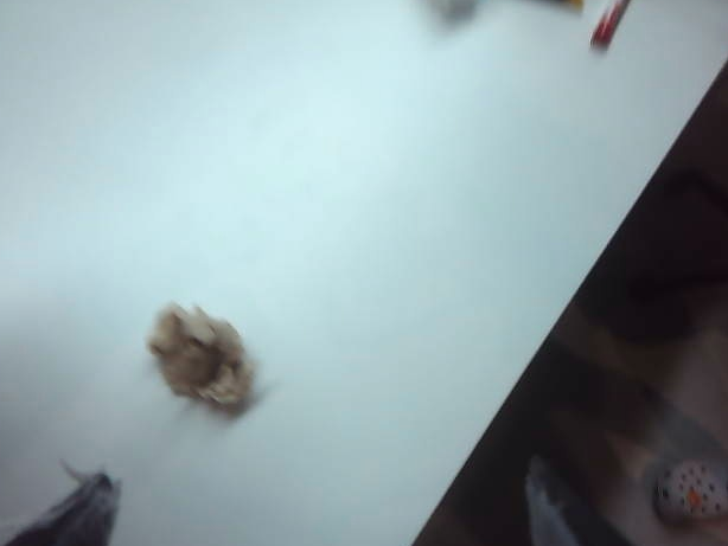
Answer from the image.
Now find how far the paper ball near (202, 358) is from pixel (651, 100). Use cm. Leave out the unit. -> 46.9
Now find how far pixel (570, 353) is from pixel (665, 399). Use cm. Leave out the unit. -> 24.2
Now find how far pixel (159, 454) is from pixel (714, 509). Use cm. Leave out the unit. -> 119.2
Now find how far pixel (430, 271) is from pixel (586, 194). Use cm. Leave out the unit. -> 16.0
